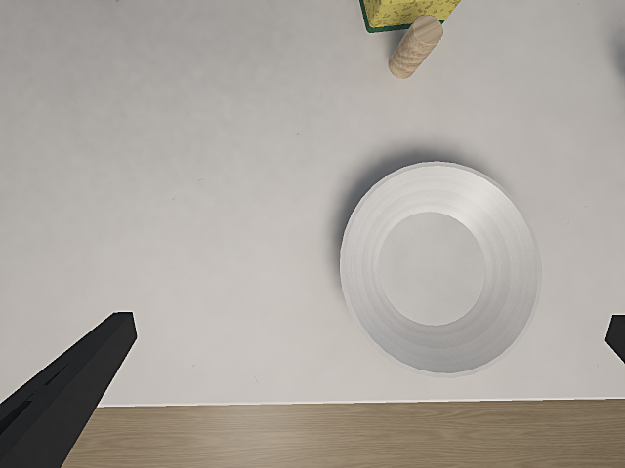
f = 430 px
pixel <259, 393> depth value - 271 millimetres
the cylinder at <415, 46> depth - 275 millimetres
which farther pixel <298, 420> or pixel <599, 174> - pixel <298, 420>
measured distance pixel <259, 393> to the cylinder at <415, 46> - 244 millimetres
